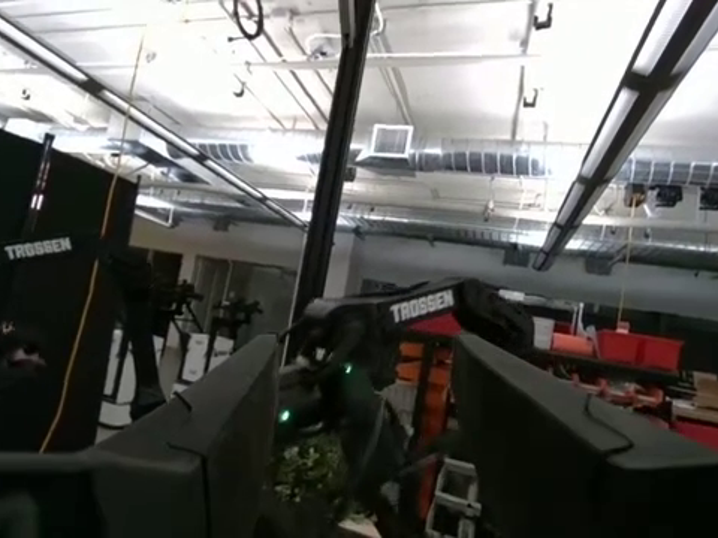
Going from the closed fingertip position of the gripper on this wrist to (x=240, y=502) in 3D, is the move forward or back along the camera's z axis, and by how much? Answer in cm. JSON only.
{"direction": "back", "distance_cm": 3.6}

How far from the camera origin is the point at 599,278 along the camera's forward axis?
5.112 metres

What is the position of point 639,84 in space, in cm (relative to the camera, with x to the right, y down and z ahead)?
(114.4, -75.8, 206.8)

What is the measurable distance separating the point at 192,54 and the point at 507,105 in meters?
2.384

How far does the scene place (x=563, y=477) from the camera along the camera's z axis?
0.068 m

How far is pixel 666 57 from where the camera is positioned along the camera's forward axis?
1866 mm

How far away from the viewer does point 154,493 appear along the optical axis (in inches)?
1.75

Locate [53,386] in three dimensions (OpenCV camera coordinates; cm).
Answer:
(-160.5, 61.6, 237.9)

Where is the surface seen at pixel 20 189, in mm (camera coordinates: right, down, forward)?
(-1568, -371, 2088)

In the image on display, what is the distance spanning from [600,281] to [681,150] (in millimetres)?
1689

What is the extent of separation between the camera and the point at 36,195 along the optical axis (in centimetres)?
215.8

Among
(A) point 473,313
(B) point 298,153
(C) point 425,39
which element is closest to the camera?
(A) point 473,313

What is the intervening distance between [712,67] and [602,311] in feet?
8.411

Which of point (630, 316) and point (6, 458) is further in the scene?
point (630, 316)

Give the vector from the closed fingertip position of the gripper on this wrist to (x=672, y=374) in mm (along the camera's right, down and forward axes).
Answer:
(1333, 433, 2054)

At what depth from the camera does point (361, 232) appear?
219.39 inches

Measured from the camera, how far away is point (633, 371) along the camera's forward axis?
2.189 metres

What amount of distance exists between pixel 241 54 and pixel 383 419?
138.42 inches

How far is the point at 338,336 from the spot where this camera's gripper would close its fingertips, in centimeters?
41.2

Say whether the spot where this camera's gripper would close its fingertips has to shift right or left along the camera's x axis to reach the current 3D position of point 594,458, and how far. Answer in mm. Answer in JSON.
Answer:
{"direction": "right", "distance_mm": 28}

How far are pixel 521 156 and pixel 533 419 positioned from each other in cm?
415.8

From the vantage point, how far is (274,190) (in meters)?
5.348

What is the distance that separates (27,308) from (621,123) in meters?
2.976

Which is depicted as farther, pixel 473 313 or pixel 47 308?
pixel 47 308

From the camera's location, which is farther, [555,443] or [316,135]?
[316,135]

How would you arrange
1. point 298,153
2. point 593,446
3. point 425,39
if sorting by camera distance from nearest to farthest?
point 593,446 < point 425,39 < point 298,153

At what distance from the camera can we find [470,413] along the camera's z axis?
0.096 m
